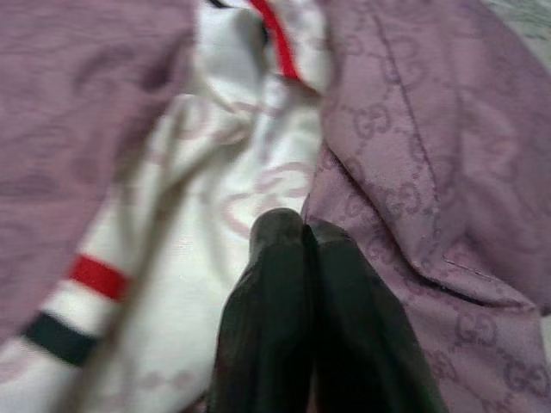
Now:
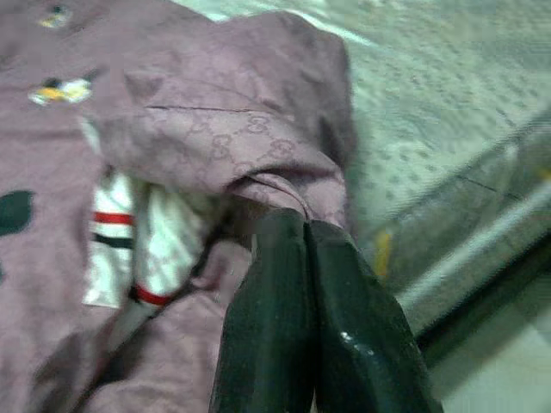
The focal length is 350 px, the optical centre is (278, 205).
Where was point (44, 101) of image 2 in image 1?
out of view
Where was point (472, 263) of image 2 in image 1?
out of view
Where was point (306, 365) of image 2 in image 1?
on the gripper
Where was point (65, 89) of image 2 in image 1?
out of view
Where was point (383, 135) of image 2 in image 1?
out of view
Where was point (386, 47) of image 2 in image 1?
out of view
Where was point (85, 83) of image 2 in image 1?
out of view
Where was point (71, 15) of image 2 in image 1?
out of view
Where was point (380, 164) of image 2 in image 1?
out of view
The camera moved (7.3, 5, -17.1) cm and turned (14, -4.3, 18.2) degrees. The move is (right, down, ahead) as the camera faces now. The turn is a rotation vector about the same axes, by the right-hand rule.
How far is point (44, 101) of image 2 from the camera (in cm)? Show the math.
Match in image 1: out of view, so can't triangulate
Depth ≈ 54.0 cm
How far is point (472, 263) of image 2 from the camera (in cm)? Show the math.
Match in image 1: out of view, so can't triangulate
Depth ≈ 32.5 cm
